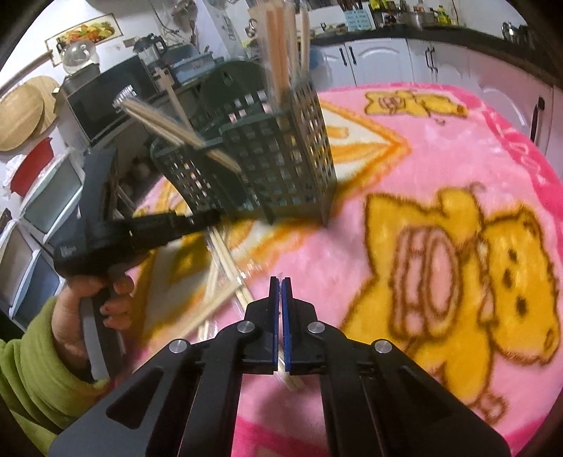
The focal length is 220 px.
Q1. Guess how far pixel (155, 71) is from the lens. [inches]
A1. Its depth is about 30.8in.

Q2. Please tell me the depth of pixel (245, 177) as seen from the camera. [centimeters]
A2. Close to 18.8cm.

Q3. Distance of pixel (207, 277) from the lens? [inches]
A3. Approximately 8.1in.

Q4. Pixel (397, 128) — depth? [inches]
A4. Estimated at 10.2in.

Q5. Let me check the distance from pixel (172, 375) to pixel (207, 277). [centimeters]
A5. Straight line: 15.9cm.

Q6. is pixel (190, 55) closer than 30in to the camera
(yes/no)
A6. No

